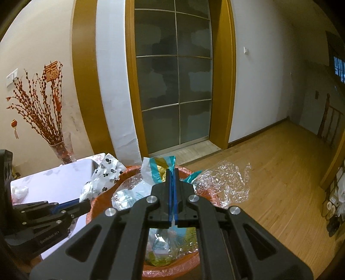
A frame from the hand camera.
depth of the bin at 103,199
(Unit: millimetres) Around 262mm.
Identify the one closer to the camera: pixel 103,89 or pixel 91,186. Pixel 91,186.
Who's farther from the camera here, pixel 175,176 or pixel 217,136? Pixel 217,136.
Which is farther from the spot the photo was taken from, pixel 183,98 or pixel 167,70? Pixel 183,98.
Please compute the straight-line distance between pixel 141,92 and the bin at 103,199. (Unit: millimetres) Around 1059mm.
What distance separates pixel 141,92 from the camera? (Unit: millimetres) Around 1138mm.
